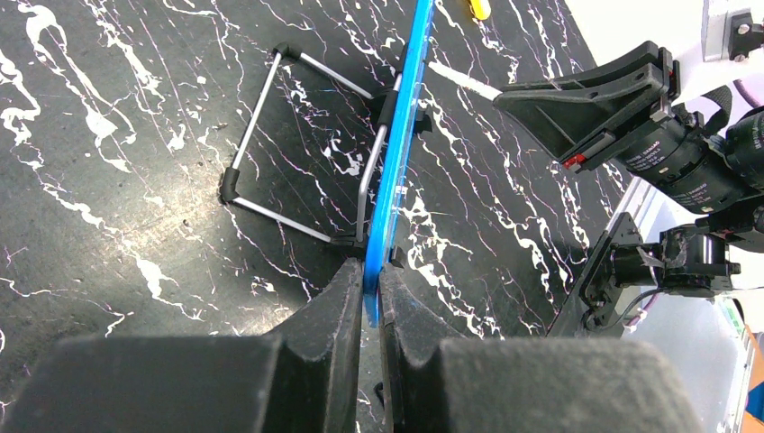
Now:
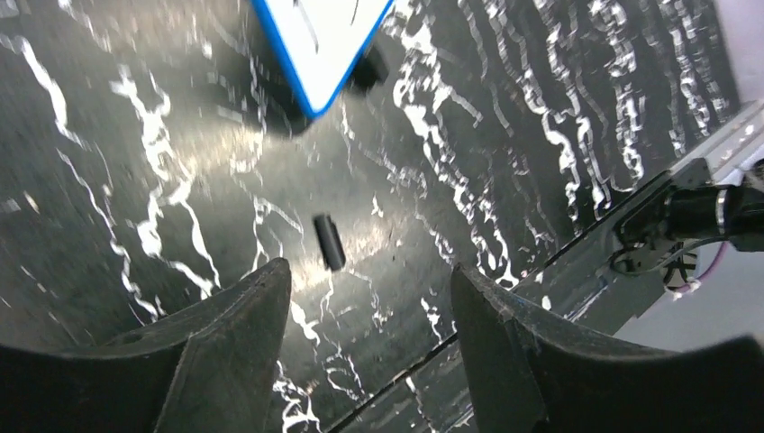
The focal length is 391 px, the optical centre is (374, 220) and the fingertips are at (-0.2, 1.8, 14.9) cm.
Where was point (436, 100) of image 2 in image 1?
[439, 251]
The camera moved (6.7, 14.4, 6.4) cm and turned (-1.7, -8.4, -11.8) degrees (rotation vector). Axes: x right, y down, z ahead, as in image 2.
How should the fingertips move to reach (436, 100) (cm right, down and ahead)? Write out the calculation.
Same point in image 1: (439, 251)
Lens distortion: small
With the camera's turn undone = (439, 251) rotated by (1.7, 8.4, 11.8) degrees = (492, 259)
Parallax in y = 259 − 100 = 159 px
Pixels from centre = 259 − 220 = 39 px
Depth = (focal length × move down − pixels from centre × move ahead) / parallax = (391 × 14.4 − 39 × 6.4) / 159 = (5630.4 − 249.6) / 159 = 5380.8 / 159 = 33.8 cm
Right of the camera = (x − centre x) × depth / focal length = (436 − 374) × 33.8 / 391 = 5.4 cm
Down from the camera = (y − centre y) × depth / focal length = (100 − 220) × 33.8 / 391 = -10.4 cm
Offset = (right, down, depth) − fingertips = (5.4, -10.4, 33.8) − (-0.2, 1.8, 14.9) = (5.6, -12.2, 18.9) cm
Between the fingers? no
